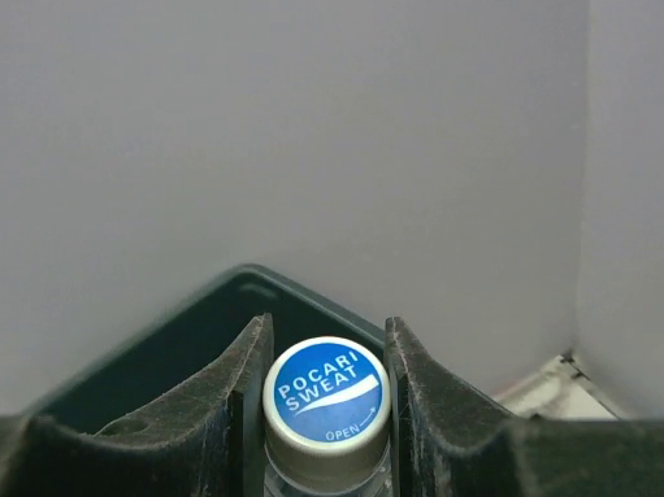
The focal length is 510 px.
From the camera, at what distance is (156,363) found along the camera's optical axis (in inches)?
15.56

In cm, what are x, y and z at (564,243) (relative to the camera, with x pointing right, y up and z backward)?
(26.4, 0.6, -56.5)

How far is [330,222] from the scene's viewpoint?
440 millimetres

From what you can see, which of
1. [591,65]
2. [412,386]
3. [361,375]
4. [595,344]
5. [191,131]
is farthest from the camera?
[595,344]

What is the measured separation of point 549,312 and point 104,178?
51.6 centimetres

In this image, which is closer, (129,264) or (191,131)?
(191,131)

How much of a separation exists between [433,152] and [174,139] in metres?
0.215

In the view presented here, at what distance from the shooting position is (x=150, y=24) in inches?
12.77

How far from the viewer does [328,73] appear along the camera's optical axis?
0.379 m

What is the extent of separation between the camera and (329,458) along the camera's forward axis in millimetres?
103

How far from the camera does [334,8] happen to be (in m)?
0.359

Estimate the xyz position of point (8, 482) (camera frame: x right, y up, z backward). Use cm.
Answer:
(-2.4, -1.7, -3.7)

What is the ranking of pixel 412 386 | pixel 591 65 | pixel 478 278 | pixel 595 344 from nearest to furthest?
pixel 412 386
pixel 591 65
pixel 478 278
pixel 595 344

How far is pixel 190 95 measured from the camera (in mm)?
353

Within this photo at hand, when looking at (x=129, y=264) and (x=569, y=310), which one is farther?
(x=569, y=310)

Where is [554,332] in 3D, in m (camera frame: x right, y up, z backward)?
(0.289, -0.110, -0.645)

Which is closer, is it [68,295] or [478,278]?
[68,295]

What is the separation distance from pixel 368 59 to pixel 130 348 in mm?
279

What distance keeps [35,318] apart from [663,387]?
61.4cm

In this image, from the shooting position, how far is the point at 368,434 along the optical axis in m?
0.104

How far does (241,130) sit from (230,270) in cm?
11.6

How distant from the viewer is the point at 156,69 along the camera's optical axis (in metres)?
0.338

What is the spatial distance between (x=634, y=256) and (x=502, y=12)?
0.916 feet
